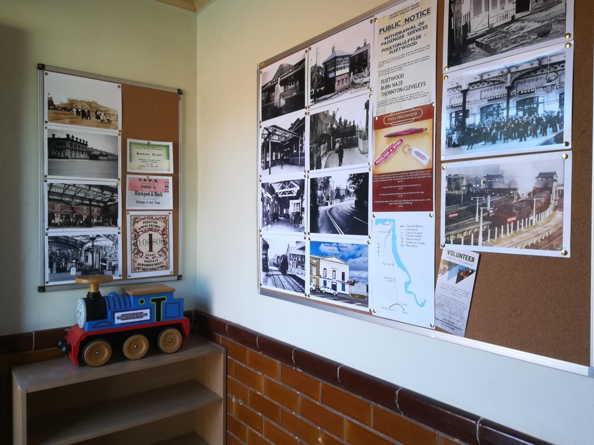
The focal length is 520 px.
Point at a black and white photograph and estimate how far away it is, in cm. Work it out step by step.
Pixel: (509, 106)
Opposite edges: (442, 131), (570, 80)
Span in pixels = sqrt((570 - 442)^2 + (131 - 80)^2) = 138 px
True span ≈ 34.2 cm
Depth = focal length * true span / span in pixels = 520 * 34.2 / 138 = 128.9 cm
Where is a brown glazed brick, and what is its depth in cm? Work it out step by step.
Pixel: (369, 386)
Opposite edges: (338, 372), (395, 400)
Span in pixels = sqrt((395 - 338)^2 + (400 - 372)^2) = 64 px
True span ≈ 19.3 cm
Depth = focal length * true span / span in pixels = 520 * 19.3 / 64 = 156.8 cm
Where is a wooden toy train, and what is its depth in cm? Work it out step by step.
Pixel: (124, 322)
Opposite edges: (57, 342), (182, 312)
Span in pixels = sqrt((182 - 57)^2 + (342 - 312)^2) = 129 px
True span ≈ 52.1 cm
Depth = focal length * true span / span in pixels = 520 * 52.1 / 129 = 210.0 cm
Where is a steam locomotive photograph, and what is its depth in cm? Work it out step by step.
Pixel: (508, 203)
Opposite edges: (442, 208), (569, 199)
Span in pixels = sqrt((569 - 442)^2 + (208 - 199)^2) = 127 px
True span ≈ 31.6 cm
Depth = focal length * true span / span in pixels = 520 * 31.6 / 127 = 129.4 cm
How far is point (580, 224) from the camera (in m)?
1.189
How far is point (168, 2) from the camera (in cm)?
247.7
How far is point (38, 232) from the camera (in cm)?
215.7
